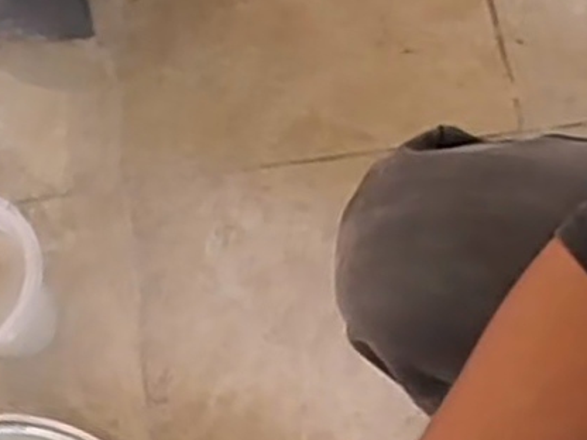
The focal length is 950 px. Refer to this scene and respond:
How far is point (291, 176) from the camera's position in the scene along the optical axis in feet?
2.278

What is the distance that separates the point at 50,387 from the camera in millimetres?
657

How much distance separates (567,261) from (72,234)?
1.392ft

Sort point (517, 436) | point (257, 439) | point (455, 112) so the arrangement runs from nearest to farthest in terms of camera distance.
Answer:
point (517, 436), point (257, 439), point (455, 112)

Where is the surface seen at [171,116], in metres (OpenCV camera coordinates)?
(-0.091, -0.078, 0.707)

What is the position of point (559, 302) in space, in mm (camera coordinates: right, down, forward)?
(93, 29, 337)

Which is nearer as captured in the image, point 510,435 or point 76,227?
point 510,435

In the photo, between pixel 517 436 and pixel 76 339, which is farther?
pixel 76 339

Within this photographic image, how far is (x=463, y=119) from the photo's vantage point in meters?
0.716

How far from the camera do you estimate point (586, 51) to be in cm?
72.3

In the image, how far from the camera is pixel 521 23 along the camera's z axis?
729mm

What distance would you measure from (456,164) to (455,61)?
323 mm

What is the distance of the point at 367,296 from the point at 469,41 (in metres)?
0.370

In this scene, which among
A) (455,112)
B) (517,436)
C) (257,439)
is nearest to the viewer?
(517,436)

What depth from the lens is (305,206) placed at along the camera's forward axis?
0.684m

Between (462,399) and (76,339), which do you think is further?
(76,339)

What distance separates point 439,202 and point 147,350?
0.322 m

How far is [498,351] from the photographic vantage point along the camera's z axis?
0.349 meters

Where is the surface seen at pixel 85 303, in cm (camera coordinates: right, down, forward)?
(-14.5, 5.8, 66.7)

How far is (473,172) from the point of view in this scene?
0.411 meters

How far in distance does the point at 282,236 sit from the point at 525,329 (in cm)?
34.9

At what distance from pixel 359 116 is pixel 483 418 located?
1.305 ft

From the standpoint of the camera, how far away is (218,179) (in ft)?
2.271
